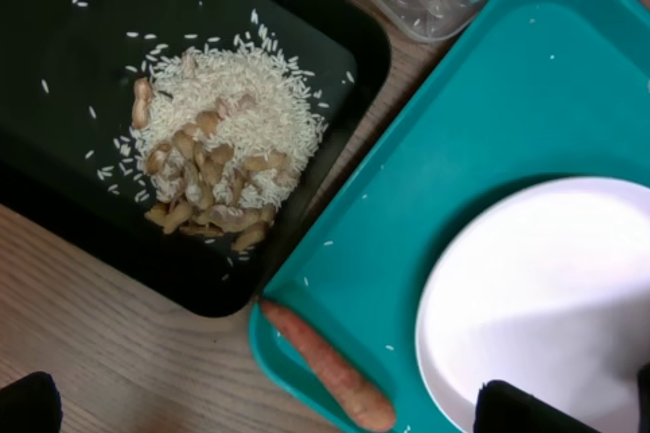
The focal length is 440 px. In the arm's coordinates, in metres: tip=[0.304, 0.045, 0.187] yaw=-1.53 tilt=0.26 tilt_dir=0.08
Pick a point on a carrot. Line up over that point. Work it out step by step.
Carrot: at (368, 408)
Going straight down, the gripper lands at: (271, 241)
Offset right in the picture ≈ 0.063 m
Offset up in the picture ≈ -0.106 m
Picture right, in the arm's axes = (cos(yaw), sin(yaw)) = (cos(-1.53), sin(-1.53)) = (0.041, -0.999)
Picture up, in the arm's axes = (-sin(yaw), cos(yaw)) = (0.999, 0.041)
Move = offset right × picture right + offset up × picture up = 0.063 × (0.041, -0.999) + (-0.106) × (0.999, 0.041) = (-0.103, -0.067) m
Target = tip + move = (0.304, 0.045) + (-0.103, -0.067) = (0.201, -0.022) m
Distance to move = √((-0.103)² + (-0.067)²) = 0.123 m
Lined up before moving (within 0.02 m)? 0.123 ≥ 0.02, so no
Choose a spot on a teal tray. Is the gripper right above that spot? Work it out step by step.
Teal tray: at (534, 109)
Going straight down, the gripper lands at: (271, 241)
Offset right in the picture ≈ 0.157 m
Offset up in the picture ≈ 0.080 m
Picture right, in the arm's axes = (cos(yaw), sin(yaw)) = (cos(-1.53), sin(-1.53)) = (0.041, -0.999)
Picture up, in the arm's axes = (-sin(yaw), cos(yaw)) = (0.999, 0.041)
Move = offset right × picture right + offset up × picture up = 0.157 × (0.041, -0.999) + 0.080 × (0.999, 0.041) = (0.086, -0.154) m
Target = tip + move = (0.304, 0.045) + (0.086, -0.154) = (0.390, -0.109) m
Distance to move = √(0.086² + (-0.154)²) = 0.176 m
Lined up (within 0.02 m)? 0.176 ≥ 0.02, so no
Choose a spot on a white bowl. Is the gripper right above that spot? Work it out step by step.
White bowl: at (559, 303)
Going straight down, the gripper lands at: (271, 241)
Offset right in the picture ≈ 0.188 m
Offset up in the picture ≈ -0.042 m
Picture right, in the arm's axes = (cos(yaw), sin(yaw)) = (cos(-1.53), sin(-1.53)) = (0.041, -0.999)
Picture up, in the arm's axes = (-sin(yaw), cos(yaw)) = (0.999, 0.041)
Move = offset right × picture right + offset up × picture up = 0.188 × (0.041, -0.999) + (-0.042) × (0.999, 0.041) = (-0.034, -0.190) m
Target = tip + move = (0.304, 0.045) + (-0.034, -0.190) = (0.270, -0.145) m
Distance to move = √((-0.034)² + (-0.190)²) = 0.193 m
Lined up (within 0.02 m)? 0.193 ≥ 0.02, so no
